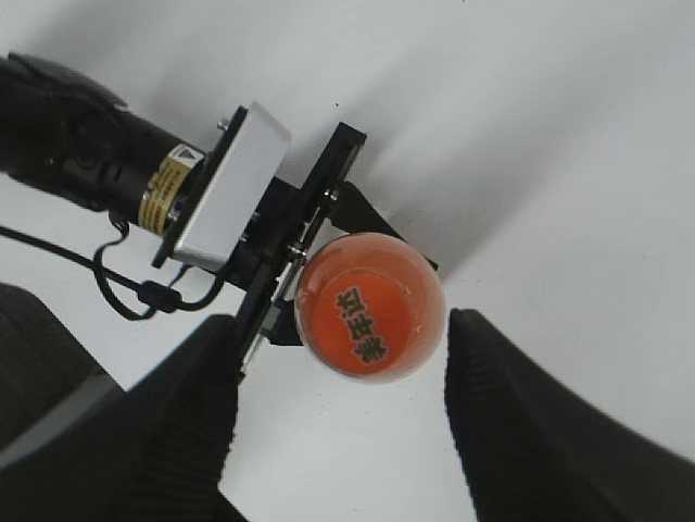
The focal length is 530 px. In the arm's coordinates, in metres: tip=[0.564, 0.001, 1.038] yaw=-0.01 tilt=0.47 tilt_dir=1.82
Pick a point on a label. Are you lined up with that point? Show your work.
Label: at (167, 179)
Where the gripper would land: (356, 332)
Offset right in the image: about -0.112 m
Offset up in the image: about 0.063 m
Image right, in the arm's axes = (cos(yaw), sin(yaw)) = (cos(-0.01), sin(-0.01)) = (1.000, -0.010)
Image up, in the arm's axes = (-sin(yaw), cos(yaw)) = (0.010, 1.000)
Move = offset right * image right + offset up * image up = -0.112 * (1.000, -0.010) + 0.063 * (0.010, 1.000) = (-0.111, 0.064) m
Target = tip + move = (0.564, 0.001) + (-0.111, 0.064) = (0.453, 0.065) m
Distance to move = sqrt((-0.111)^2 + 0.064^2) = 0.128 m
Lined up (within 0.02 m)? 0.128 >= 0.02, so no
